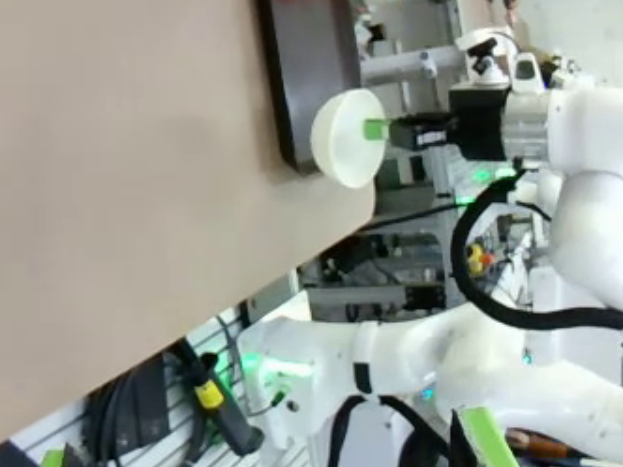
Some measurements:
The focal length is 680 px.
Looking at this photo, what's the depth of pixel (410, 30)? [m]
2.944 m.
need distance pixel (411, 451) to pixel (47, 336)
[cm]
233.3 cm.
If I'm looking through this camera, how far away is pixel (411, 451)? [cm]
260.8 cm.
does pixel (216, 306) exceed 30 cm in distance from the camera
Yes.
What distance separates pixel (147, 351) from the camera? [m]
0.606 m.
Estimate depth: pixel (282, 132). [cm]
85.5 cm.
